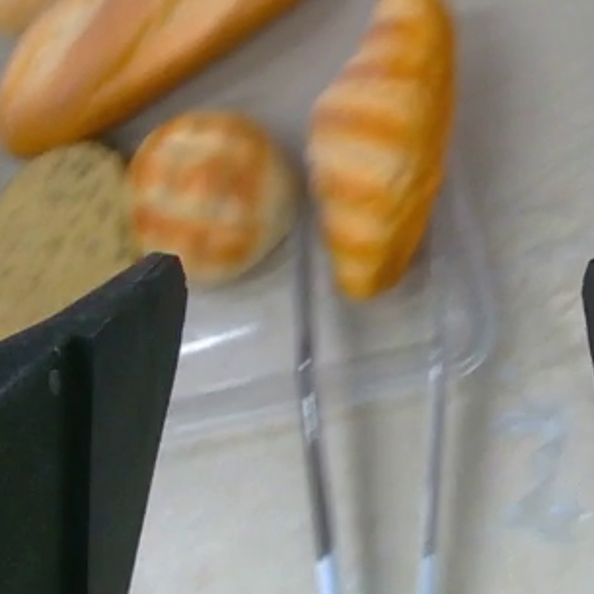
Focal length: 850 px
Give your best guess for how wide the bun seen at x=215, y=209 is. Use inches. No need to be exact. 3
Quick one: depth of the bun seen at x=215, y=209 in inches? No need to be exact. 14
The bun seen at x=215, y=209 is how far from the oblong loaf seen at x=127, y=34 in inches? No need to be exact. 4
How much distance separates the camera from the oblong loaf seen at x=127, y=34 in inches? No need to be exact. 15
